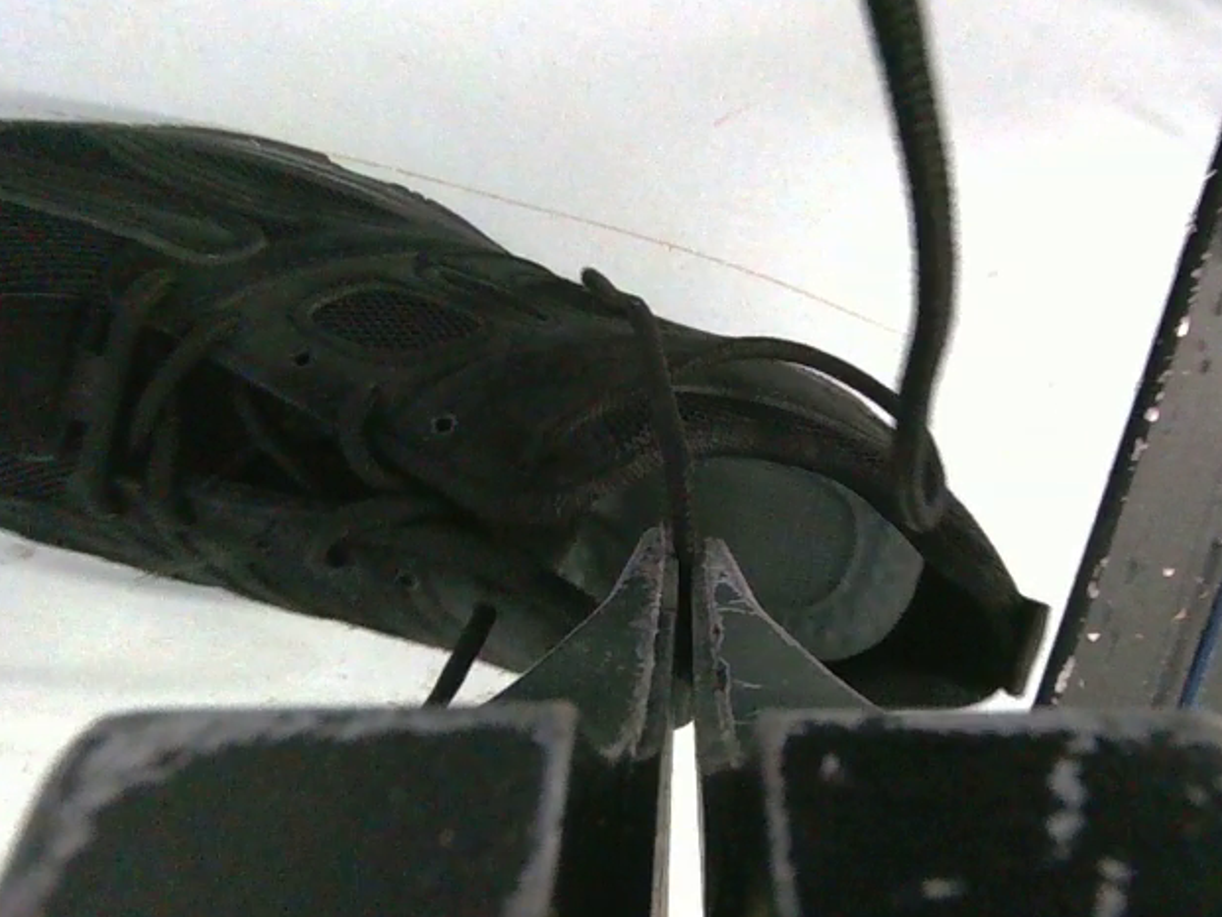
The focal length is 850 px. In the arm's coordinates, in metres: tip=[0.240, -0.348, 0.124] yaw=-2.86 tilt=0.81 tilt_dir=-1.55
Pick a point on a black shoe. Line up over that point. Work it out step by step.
Black shoe: pixel (223, 372)
Going straight down, the gripper lands at: (596, 473)
Error right in the image ≈ -0.079 m
Error up in the image ≈ 0.031 m
Image right, in the arm's axes = (cos(yaw), sin(yaw)) = (cos(-2.86), sin(-2.86)) = (-0.961, -0.278)
Image up, in the arm's axes = (-sin(yaw), cos(yaw)) = (0.278, -0.961)
Move = error right × image right + error up × image up = -0.079 × (-0.961, -0.278) + 0.031 × (0.278, -0.961) = (0.085, -0.008) m
Target = tip + move = (0.240, -0.348) + (0.085, -0.008) = (0.325, -0.356) m
Length of the move = √(0.085² + (-0.008)²) = 0.085 m
Lined up before the move (within 0.02 m)? 0.085 ≥ 0.02, so no
